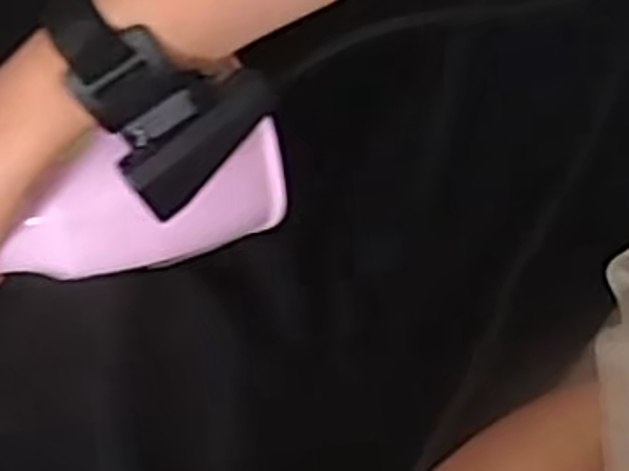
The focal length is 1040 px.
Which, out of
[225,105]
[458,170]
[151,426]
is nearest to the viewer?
[225,105]

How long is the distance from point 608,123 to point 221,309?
0.730 feet

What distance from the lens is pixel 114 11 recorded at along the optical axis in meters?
0.371

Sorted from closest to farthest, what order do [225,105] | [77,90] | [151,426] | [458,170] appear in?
[77,90]
[225,105]
[151,426]
[458,170]

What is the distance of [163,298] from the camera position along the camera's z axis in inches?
18.94

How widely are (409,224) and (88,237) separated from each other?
0.155 metres

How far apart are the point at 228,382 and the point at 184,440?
33 millimetres

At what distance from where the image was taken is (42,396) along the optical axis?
18.13 inches

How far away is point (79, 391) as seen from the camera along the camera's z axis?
18.26 inches

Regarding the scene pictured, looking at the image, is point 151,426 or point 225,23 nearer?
point 225,23

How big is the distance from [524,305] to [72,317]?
0.214 metres

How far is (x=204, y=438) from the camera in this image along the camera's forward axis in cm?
46.7

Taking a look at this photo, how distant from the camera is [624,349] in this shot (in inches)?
18.58

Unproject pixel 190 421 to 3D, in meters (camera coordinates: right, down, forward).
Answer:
(-0.056, 0.084, 0.469)

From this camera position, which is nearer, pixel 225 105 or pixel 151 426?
pixel 225 105

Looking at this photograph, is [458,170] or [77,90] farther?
[458,170]

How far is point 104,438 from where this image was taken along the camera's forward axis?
0.461 metres

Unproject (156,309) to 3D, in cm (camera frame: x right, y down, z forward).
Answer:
(-7.3, 3.4, 47.9)

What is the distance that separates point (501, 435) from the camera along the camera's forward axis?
44.8cm

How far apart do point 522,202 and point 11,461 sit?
10.71 inches

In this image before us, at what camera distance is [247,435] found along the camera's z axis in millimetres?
469

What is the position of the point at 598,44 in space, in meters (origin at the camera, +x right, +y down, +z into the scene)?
(0.154, -0.103, 0.568)

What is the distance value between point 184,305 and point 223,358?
30 mm
